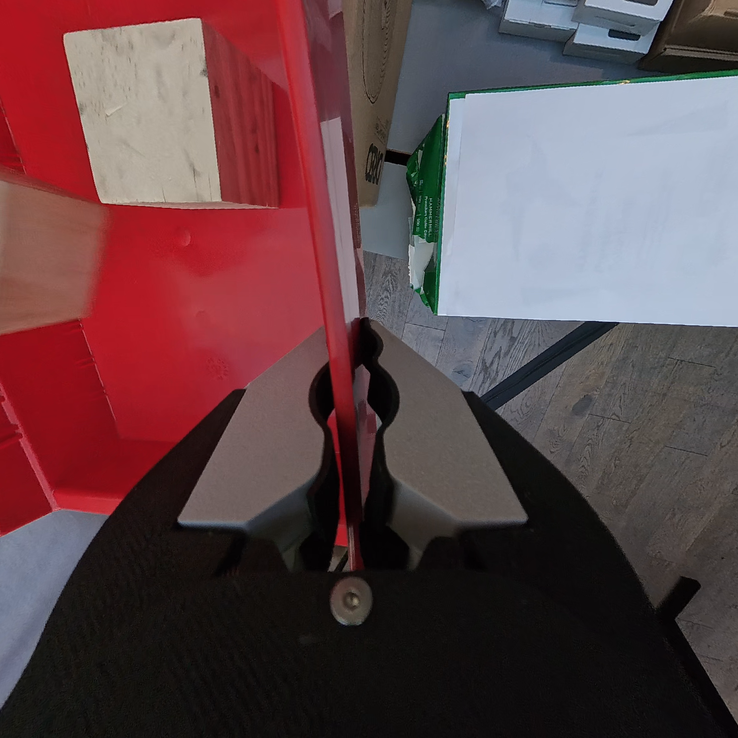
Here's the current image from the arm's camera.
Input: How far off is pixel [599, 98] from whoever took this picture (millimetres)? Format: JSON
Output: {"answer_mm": 409}
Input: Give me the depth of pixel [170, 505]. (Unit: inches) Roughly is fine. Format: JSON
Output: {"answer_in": 3}
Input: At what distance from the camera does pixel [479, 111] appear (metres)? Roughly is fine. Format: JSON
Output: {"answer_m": 0.43}
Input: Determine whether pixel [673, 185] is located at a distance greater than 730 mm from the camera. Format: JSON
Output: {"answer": false}
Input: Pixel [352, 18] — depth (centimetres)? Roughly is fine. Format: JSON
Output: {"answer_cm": 28}
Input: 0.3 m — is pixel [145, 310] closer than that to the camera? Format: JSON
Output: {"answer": true}
